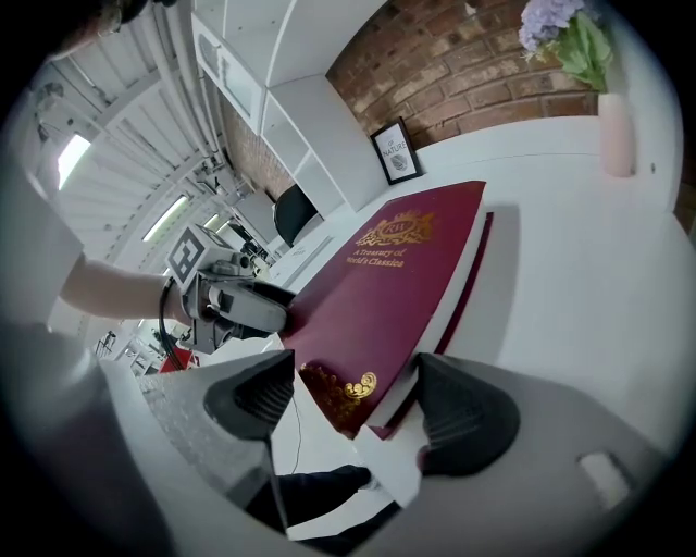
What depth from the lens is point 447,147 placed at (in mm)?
360

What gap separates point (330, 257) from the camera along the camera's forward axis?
1.291 ft

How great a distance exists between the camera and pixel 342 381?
0.267ft

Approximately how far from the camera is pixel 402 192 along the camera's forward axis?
46.5 centimetres

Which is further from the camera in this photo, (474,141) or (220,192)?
(220,192)

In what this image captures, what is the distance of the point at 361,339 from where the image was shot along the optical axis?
0.306 ft

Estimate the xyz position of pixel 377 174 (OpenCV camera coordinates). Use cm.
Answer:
(9.7, -38.5, 56.9)

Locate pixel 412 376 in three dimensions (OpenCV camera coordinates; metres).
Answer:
(0.034, 0.057, 0.081)

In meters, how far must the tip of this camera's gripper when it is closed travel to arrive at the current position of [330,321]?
0.023

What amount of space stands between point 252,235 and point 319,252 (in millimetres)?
2654

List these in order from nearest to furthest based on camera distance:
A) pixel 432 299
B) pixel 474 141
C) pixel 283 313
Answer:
pixel 432 299, pixel 283 313, pixel 474 141

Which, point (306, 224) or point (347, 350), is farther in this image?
point (306, 224)

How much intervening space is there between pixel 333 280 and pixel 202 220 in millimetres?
5825

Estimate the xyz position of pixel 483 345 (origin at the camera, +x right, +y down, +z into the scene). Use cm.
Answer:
(11.6, 6.2, 11.8)

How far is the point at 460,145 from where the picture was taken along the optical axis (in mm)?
329

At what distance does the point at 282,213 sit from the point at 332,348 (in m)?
0.766

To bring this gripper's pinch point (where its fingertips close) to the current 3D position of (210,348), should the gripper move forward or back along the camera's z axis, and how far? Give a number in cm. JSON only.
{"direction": "forward", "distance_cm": 6.5}

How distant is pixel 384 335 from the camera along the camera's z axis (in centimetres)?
8.7

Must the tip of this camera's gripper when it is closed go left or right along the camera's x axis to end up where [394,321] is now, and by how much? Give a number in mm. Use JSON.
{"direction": "right", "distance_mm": 31}

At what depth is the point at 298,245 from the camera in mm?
675

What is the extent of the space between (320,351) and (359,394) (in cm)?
4.6

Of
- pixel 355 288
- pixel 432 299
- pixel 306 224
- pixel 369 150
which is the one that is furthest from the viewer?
pixel 306 224

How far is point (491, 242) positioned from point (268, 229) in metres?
2.714

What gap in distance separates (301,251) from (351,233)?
0.199m

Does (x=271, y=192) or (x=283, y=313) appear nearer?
(x=283, y=313)

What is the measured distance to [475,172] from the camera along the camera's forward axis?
304 mm

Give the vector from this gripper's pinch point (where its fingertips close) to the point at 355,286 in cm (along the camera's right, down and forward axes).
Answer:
(0.9, -4.5, 1.3)
